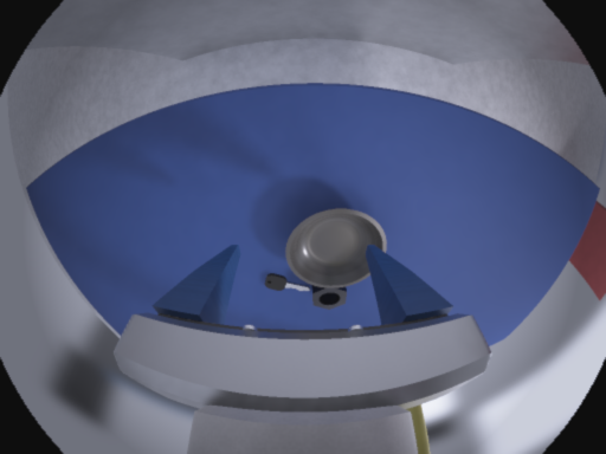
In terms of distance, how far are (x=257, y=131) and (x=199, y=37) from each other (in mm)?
792

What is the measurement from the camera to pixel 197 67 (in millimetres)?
675

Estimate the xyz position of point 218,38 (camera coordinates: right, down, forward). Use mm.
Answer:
(-328, -732, 505)

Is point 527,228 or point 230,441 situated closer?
point 230,441

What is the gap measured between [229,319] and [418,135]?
290 mm

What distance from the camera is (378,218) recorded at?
15.6 cm

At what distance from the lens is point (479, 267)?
0.622 ft

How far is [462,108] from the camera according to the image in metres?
0.102

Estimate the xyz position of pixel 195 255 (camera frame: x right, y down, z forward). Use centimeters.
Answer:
(-10.6, 2.9, 18.3)

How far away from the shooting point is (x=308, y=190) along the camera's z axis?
0.145 meters

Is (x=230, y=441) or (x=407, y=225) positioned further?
(x=407, y=225)

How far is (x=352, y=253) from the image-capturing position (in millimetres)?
170

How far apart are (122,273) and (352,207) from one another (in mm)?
318

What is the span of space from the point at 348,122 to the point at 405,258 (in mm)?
134

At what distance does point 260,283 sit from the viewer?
0.653 ft

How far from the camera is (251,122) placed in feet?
0.390

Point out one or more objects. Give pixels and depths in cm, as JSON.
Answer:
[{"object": "key", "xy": [282, 283], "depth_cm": 19.3}, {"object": "bowl", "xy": [334, 247], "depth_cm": 16.7}, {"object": "nut", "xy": [328, 298], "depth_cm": 19.7}]
